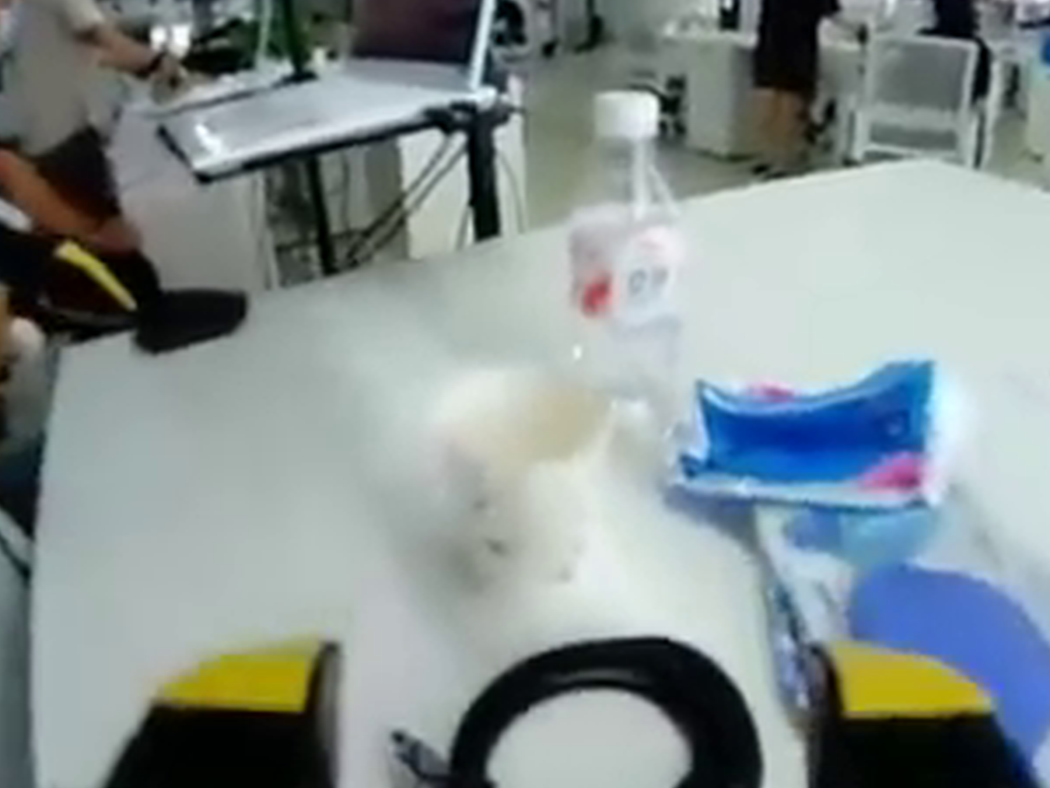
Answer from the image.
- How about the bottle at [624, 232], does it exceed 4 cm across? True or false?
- true
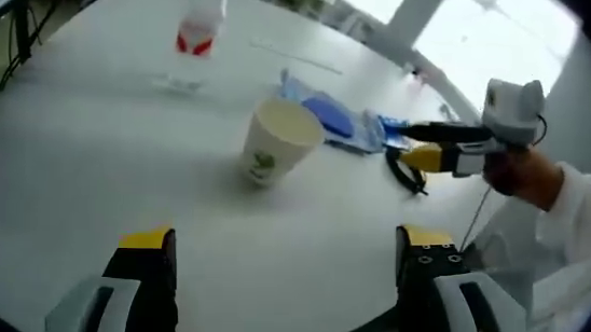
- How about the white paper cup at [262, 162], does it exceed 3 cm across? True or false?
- true
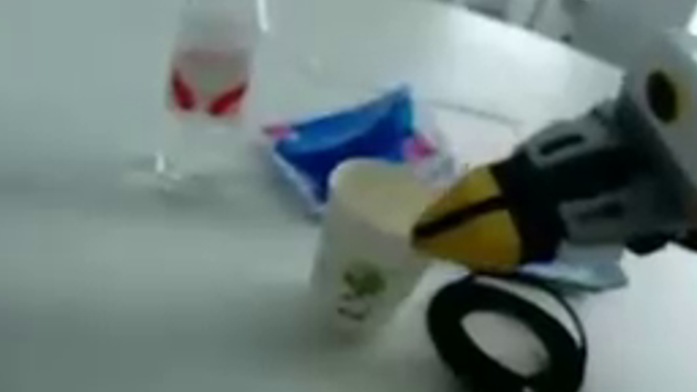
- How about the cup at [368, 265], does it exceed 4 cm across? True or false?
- true
